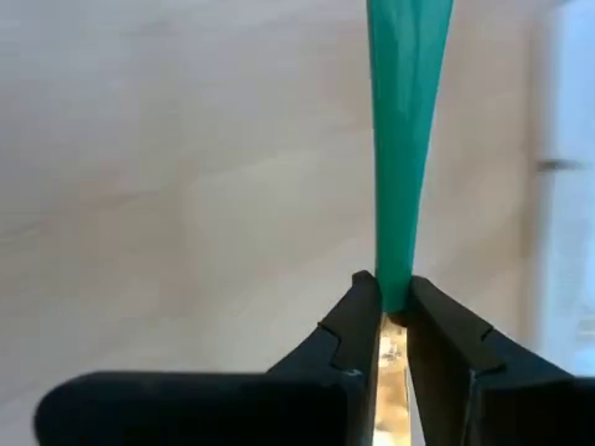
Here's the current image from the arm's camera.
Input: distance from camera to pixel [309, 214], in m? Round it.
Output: 0.17 meters.
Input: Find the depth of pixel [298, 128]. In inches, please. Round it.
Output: 6 inches.
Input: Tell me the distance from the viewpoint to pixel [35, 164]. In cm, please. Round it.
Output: 12 centimeters.
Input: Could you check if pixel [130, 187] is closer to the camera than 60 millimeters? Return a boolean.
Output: False
